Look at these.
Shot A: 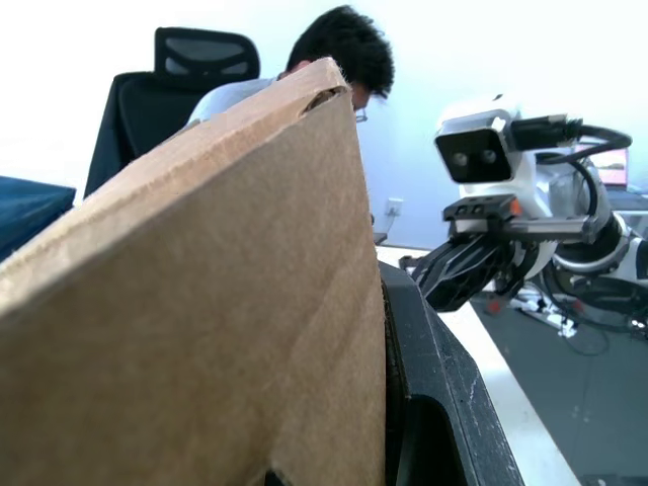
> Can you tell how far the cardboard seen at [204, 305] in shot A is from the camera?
62 mm
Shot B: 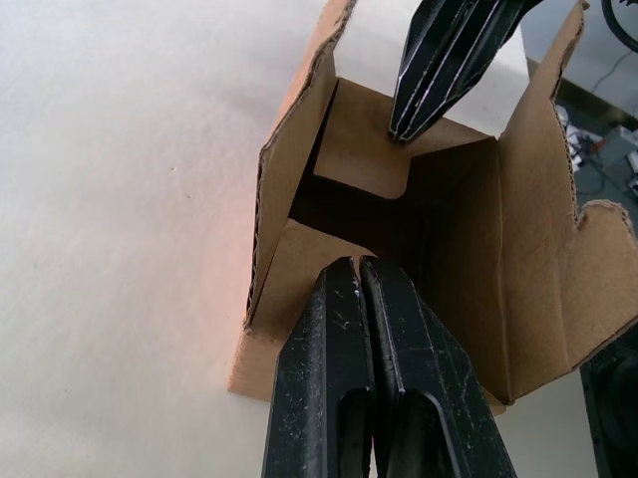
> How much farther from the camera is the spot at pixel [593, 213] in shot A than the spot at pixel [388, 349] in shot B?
226 mm
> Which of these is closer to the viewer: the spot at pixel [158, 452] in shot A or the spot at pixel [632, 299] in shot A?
the spot at pixel [158, 452] in shot A
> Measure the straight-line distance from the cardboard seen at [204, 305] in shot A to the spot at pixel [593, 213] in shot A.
317 mm
